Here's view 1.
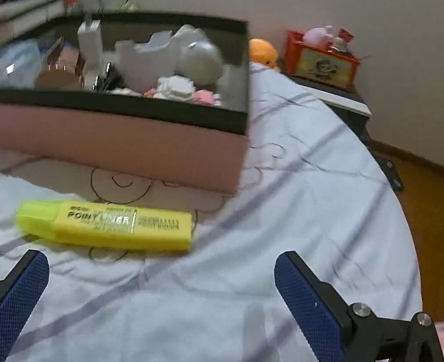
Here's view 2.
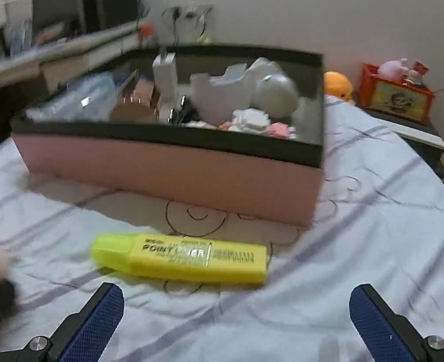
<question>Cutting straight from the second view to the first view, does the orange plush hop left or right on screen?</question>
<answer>left</answer>
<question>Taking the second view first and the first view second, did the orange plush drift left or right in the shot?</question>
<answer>left</answer>
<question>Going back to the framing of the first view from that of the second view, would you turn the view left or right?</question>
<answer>right</answer>
